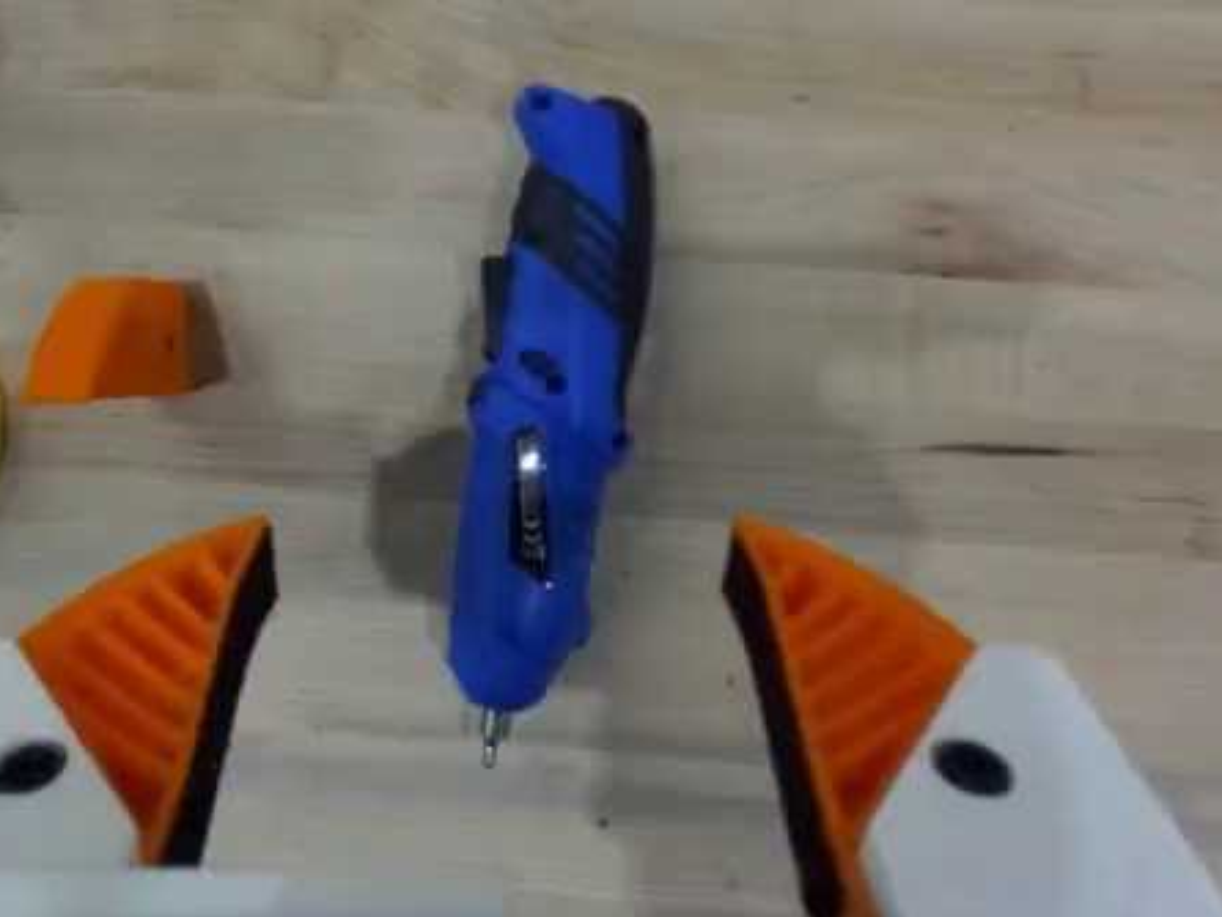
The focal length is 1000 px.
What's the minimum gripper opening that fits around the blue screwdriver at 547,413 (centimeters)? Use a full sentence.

The true width of the blue screwdriver at 547,413 is 5.3 centimeters.

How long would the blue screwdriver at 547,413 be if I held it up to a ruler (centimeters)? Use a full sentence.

Based on the photo, the length of the blue screwdriver at 547,413 is estimated at 22.5 centimeters.

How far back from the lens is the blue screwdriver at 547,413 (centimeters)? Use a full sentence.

The z-distance from the camera to the blue screwdriver at 547,413 is 32.1 centimeters.

